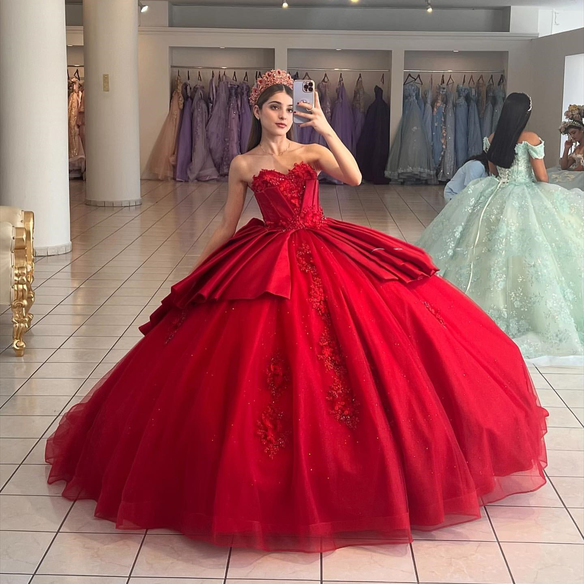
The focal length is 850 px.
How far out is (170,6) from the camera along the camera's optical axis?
42.8ft

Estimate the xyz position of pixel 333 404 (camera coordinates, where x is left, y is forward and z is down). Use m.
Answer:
(-0.12, 2.47, 0.33)

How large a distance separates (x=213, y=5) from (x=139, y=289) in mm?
8491

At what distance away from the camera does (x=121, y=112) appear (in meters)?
9.73

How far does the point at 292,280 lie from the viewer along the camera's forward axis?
270 centimetres

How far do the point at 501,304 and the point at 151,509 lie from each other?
2.74 m

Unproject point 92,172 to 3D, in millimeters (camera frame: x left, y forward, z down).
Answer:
(2330, 9891, -1388)

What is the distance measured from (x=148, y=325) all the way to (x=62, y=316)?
2.33 m

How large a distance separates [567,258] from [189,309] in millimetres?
2760

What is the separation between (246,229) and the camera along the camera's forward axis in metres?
3.04

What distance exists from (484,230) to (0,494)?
3.18 metres

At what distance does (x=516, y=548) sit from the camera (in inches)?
101

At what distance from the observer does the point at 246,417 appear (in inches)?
96.2

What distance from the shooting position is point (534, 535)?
8.63 ft

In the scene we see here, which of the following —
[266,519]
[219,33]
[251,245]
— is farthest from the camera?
[219,33]

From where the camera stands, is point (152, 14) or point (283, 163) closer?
point (283, 163)

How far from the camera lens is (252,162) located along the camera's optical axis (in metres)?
2.97

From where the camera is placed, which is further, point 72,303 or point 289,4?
point 289,4

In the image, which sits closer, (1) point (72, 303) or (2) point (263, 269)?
(2) point (263, 269)

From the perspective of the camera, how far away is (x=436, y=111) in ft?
42.1

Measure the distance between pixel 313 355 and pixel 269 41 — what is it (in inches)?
434

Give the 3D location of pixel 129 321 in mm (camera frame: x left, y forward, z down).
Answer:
(985, 5129, 180)

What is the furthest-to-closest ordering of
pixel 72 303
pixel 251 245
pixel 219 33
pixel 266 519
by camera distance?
pixel 219 33 → pixel 72 303 → pixel 251 245 → pixel 266 519
